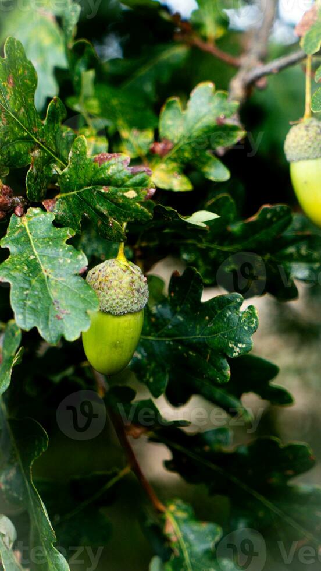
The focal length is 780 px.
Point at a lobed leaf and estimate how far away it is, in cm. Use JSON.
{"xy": [192, 335], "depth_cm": 21.0}
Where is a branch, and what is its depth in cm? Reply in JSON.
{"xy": [127, 444], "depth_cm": 23.4}
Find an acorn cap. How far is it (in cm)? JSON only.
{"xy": [119, 286], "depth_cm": 18.3}
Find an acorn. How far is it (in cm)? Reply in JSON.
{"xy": [115, 314], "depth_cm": 18.4}
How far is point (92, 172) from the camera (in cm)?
18.1
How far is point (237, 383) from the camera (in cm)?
23.9
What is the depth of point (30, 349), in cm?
24.7
